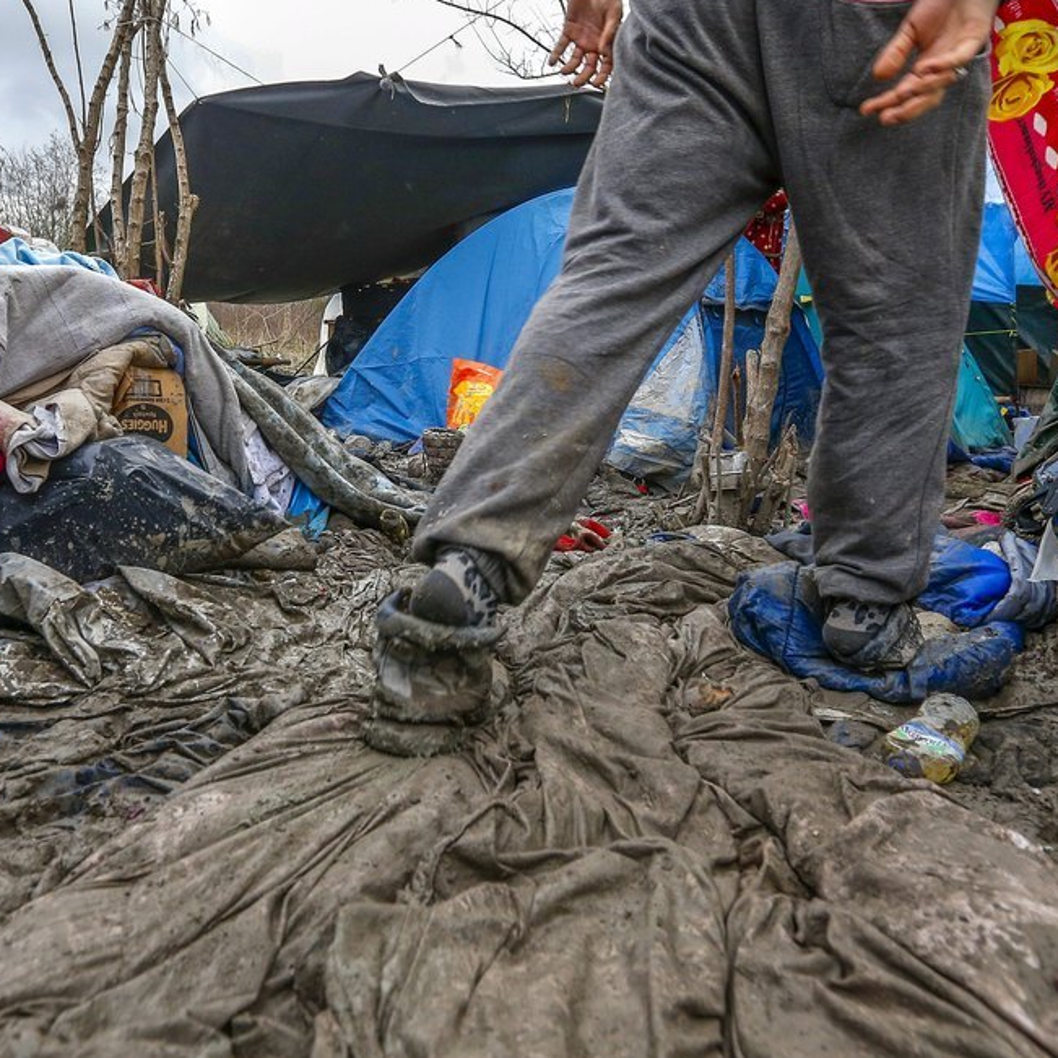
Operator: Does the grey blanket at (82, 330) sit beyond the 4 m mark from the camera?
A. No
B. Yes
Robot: A
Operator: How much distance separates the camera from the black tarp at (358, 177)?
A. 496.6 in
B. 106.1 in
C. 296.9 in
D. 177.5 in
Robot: D
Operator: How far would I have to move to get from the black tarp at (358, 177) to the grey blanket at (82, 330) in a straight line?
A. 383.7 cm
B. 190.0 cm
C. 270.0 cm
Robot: C
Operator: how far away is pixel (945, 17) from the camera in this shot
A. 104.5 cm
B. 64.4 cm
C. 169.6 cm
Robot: A
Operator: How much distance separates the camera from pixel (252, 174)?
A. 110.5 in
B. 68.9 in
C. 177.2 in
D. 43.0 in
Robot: C
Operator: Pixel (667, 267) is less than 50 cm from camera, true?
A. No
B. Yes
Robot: A
